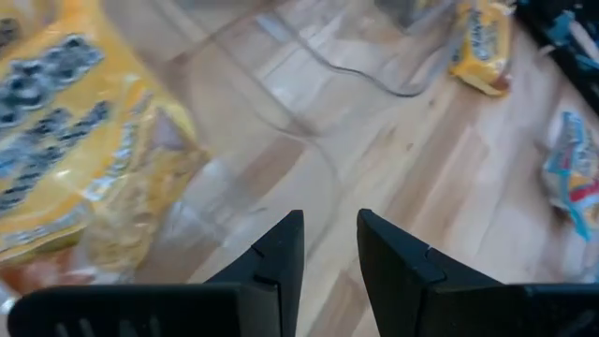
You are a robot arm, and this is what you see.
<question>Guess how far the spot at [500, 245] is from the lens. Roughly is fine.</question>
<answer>36 centimeters</answer>
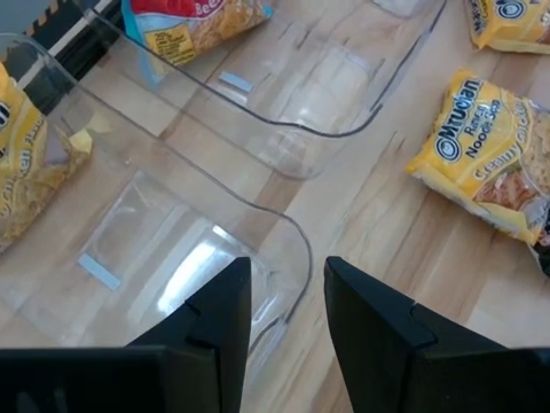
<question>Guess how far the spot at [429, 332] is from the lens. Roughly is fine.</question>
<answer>6 centimeters</answer>
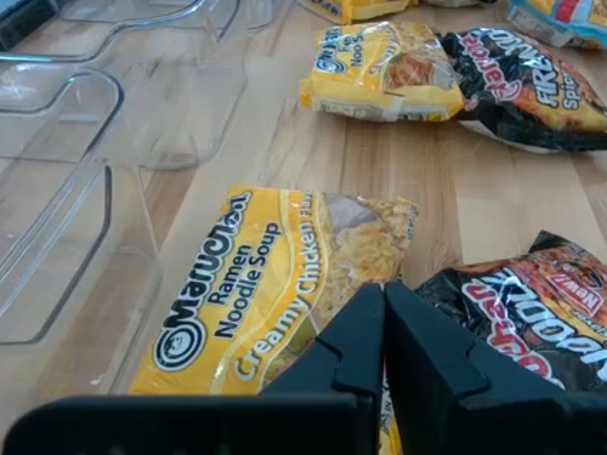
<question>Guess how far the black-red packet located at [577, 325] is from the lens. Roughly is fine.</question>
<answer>19 centimeters</answer>
